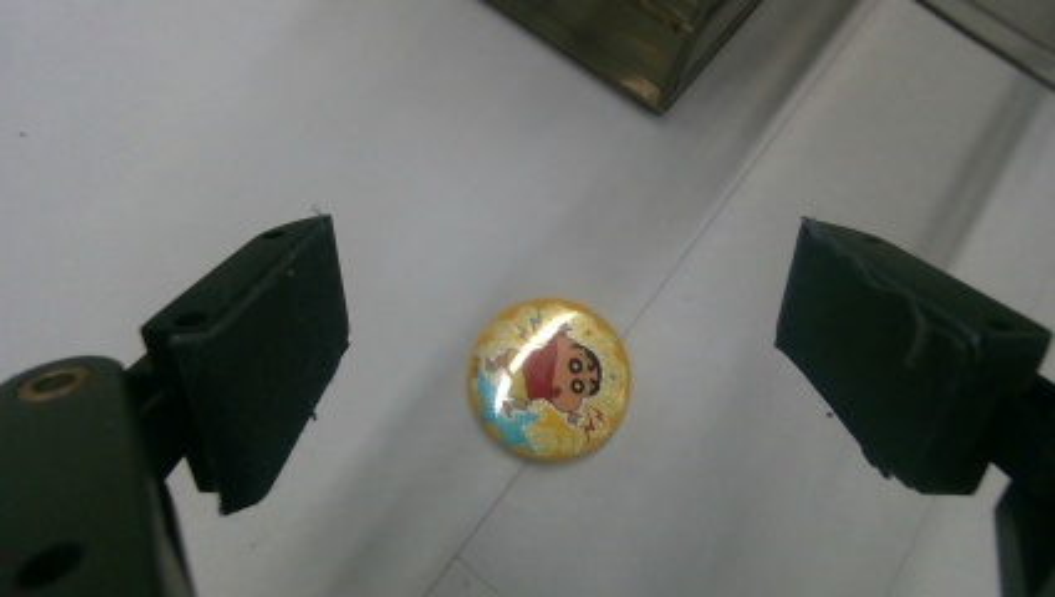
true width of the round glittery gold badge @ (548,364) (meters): 0.043
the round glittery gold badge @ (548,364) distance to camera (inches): 5.7
